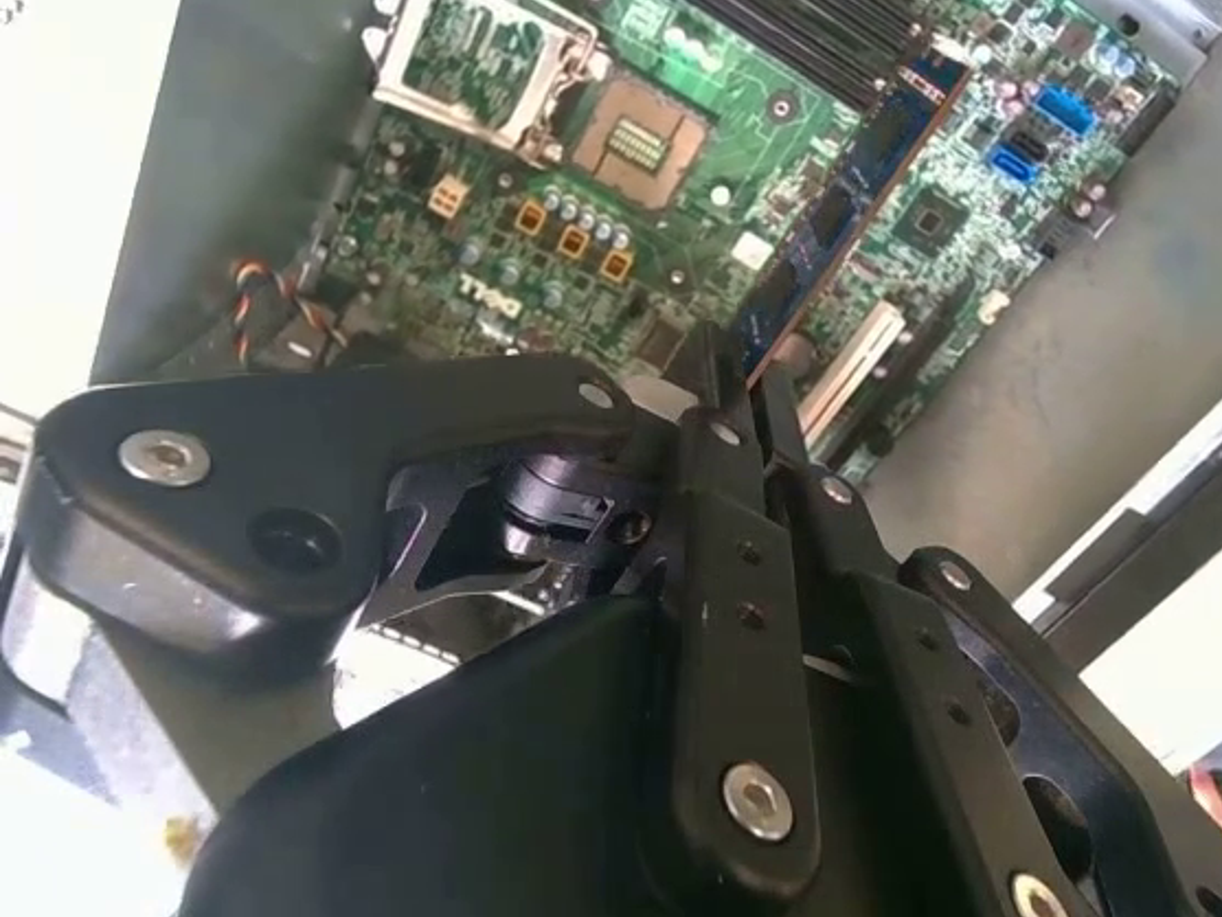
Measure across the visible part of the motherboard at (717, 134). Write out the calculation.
Physical size ≈ 25.5 cm
Edge pixels: (385, 41), (1080, 236)
Size in the image = √((1080 - 385)² + (236 - 41)²) = 722 px
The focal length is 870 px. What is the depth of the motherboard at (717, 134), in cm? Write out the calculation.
Depth = focal length · physical size / size in the image = 870 · 25.5 / 722 = 30.7 cm
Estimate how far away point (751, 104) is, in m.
0.311
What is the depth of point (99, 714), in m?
0.066
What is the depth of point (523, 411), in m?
0.103
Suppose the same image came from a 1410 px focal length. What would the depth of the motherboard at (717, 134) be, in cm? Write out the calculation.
Depth = focal length · physical size / size in the image = 1410 · 25.5 / 722 = 49.8 cm
